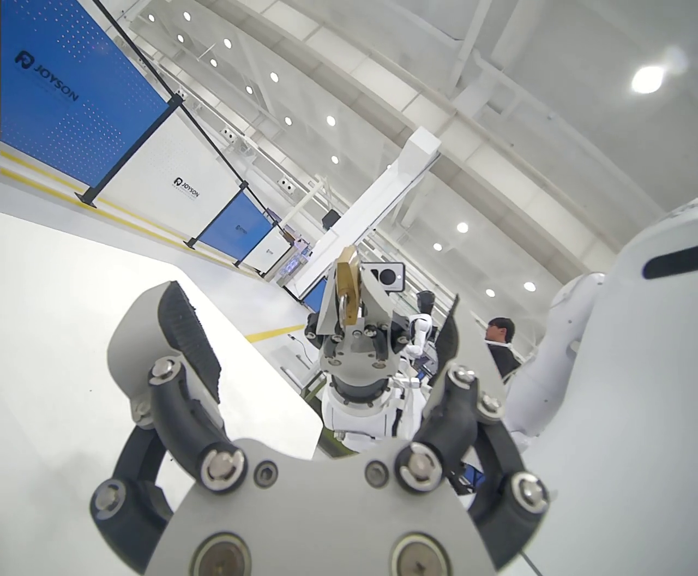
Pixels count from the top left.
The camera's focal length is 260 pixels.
Out of the point at x=200, y=300 and the point at x=228, y=298, closest to the camera is the point at x=200, y=300.
Measured from the camera, the farther of the point at x=193, y=68 and the point at x=107, y=414 is the point at x=193, y=68.
From where the picture was taken, the point at x=66, y=253 is about 0.40 m away.
The Euclidean distance from the point at x=266, y=234 to the point at x=168, y=225 measures 1.92 m.
The depth of the point at x=266, y=234 is 4.72 m.
Looking through the camera, the point at x=168, y=225 is about 2.95 m away.
The actual distance between the point at x=66, y=253 and the point at x=200, y=300 is close to 0.31 m.
The 3D distance between the point at x=107, y=414 and the point at x=228, y=298 comes to 2.93 m.
